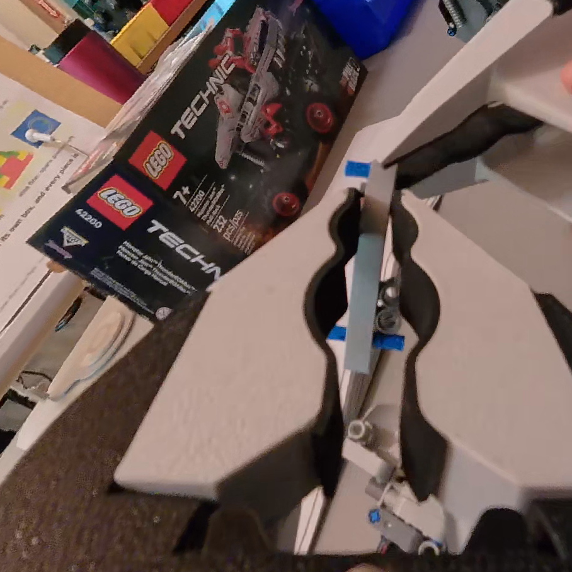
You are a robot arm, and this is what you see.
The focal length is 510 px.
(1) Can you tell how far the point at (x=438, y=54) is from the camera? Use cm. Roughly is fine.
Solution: 42 centimetres from the camera.
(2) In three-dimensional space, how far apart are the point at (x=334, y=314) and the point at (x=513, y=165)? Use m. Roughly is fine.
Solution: I get 0.09 metres.
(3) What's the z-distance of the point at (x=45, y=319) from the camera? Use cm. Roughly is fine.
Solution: The point at (x=45, y=319) sits about 41 centimetres away.
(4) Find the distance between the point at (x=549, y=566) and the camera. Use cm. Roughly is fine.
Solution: 5 centimetres from the camera.
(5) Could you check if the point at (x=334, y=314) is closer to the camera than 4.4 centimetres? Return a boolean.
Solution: False
